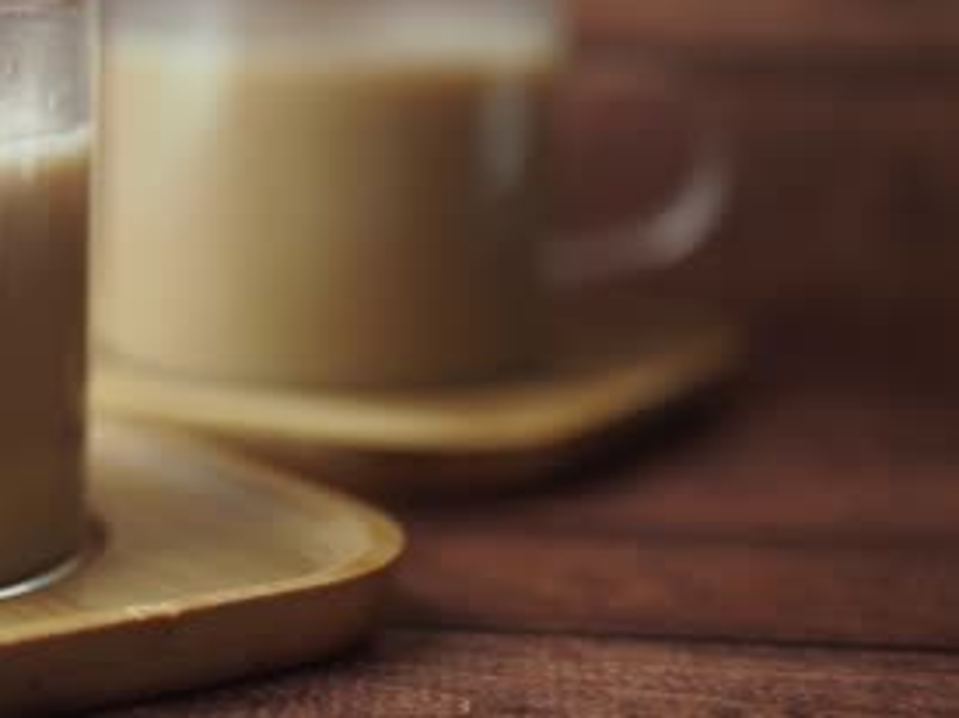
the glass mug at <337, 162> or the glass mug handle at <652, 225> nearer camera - The glass mug
